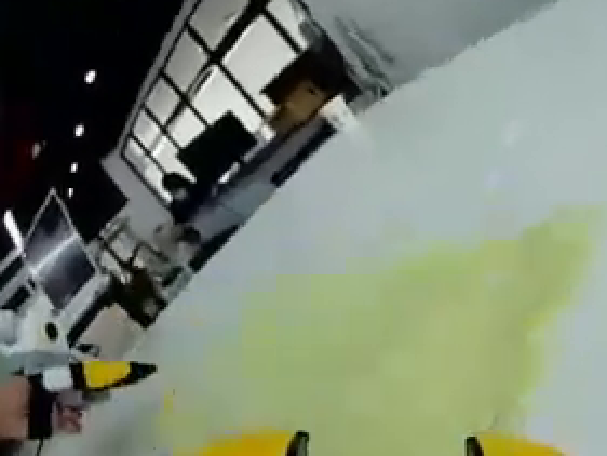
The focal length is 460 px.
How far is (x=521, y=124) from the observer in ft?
1.26

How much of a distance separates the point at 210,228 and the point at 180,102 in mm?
2621

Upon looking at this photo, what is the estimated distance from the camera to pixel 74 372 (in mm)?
387

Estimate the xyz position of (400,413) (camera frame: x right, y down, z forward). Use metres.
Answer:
(0.044, 0.089, 0.202)

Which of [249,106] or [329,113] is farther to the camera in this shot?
[249,106]

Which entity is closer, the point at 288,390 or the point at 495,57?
the point at 288,390

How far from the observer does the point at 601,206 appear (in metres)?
0.21

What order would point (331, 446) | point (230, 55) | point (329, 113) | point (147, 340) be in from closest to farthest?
point (331, 446) < point (147, 340) < point (329, 113) < point (230, 55)

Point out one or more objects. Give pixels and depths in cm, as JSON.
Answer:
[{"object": "cloth", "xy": [400, 359], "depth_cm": 23.8}]

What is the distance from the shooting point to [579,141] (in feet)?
0.92

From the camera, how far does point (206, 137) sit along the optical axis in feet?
10.76

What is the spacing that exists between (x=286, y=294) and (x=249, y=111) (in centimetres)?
451.5

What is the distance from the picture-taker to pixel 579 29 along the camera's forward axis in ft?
1.59

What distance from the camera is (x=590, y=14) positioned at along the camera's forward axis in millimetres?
508

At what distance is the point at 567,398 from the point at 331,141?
1024 mm

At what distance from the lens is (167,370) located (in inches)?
21.80

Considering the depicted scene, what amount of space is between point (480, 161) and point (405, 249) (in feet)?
0.38

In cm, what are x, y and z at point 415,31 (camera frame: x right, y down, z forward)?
(66.5, -121.9, 256.8)
